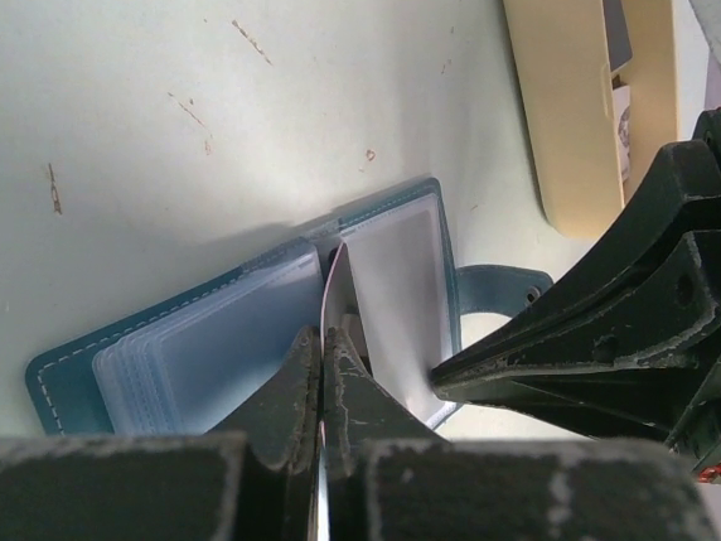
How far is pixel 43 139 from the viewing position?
110 millimetres

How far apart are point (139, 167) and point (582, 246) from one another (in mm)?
289

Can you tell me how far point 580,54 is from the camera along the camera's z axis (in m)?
0.226

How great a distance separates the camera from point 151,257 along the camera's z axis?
13.0 cm

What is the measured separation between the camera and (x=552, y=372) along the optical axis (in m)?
0.171

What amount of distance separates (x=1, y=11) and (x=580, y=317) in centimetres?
16.5

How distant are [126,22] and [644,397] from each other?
183 mm

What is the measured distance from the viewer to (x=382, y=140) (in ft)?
0.629

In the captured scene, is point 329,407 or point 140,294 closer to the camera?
point 329,407

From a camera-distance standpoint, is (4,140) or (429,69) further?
(429,69)

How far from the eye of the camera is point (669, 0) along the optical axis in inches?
11.08

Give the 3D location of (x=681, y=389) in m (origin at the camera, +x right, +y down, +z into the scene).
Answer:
(0.092, 0.034, 0.160)

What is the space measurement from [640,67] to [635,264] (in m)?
0.207

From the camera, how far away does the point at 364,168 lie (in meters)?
0.186

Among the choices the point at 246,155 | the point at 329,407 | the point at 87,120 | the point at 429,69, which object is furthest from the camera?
the point at 429,69

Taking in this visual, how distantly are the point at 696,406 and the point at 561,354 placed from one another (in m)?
0.037

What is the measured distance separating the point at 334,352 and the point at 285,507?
0.240ft

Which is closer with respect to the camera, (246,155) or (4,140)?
(4,140)

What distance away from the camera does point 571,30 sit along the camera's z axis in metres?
0.222

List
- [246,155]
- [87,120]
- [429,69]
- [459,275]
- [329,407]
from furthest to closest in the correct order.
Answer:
[459,275] → [429,69] → [246,155] → [87,120] → [329,407]

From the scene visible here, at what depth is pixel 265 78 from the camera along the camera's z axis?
151mm

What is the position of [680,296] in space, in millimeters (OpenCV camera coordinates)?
(74, 6, 129)

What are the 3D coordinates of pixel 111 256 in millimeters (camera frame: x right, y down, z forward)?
(-58, -3, 123)
